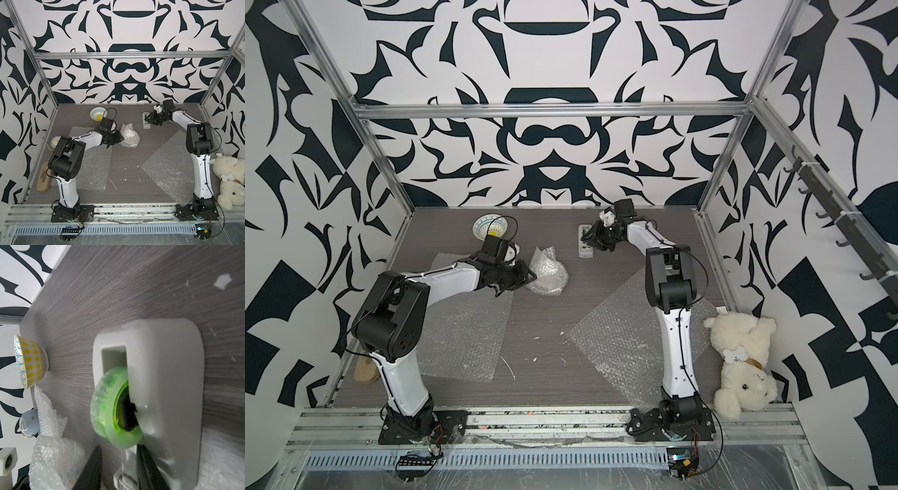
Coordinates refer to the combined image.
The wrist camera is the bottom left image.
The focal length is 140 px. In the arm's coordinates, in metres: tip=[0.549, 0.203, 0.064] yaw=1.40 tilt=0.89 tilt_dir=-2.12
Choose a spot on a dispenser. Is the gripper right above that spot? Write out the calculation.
Dispenser: at (167, 374)
Spot straight below the gripper: (162, 427)
Offset right in the image ≈ 0.027 m
Offset up in the image ≈ 0.053 m
Image right, in the arm's axes = (cos(yaw), sin(yaw)) = (cos(1.40), sin(1.40)) = (0.170, 0.985)
Image up, in the arm's axes = (-sin(yaw), cos(yaw)) = (-0.985, 0.170)
Move = offset right · image right + offset up · image up = 0.027 · (0.170, 0.985) + 0.053 · (-0.985, 0.170) = (-0.048, 0.036) m
Goal = tip + move = (0.549, 0.203) + (-0.048, 0.036) = (0.501, 0.239) m
Distance to move = √((-0.048)² + 0.036²) = 0.060 m
Lined up (within 0.02 m)? 0.060 ≥ 0.02, so no
